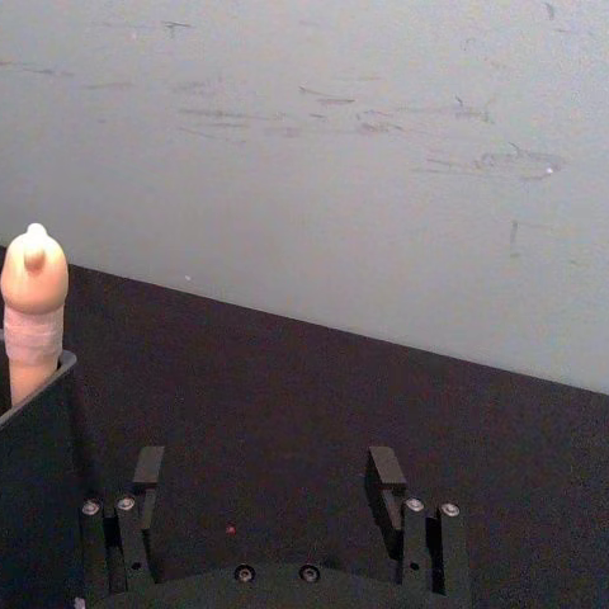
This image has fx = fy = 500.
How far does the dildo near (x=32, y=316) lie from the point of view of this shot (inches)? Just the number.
5.1
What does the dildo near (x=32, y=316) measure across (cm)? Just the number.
1.5
